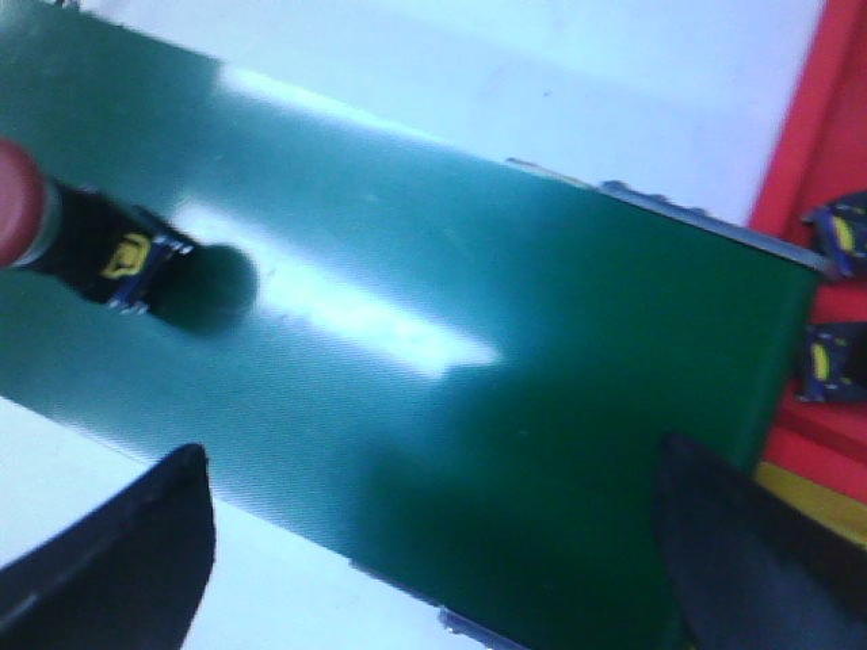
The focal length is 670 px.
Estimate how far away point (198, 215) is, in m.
0.242
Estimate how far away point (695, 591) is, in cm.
10.2
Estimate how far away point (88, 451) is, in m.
0.311
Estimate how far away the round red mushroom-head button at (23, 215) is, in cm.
17.7
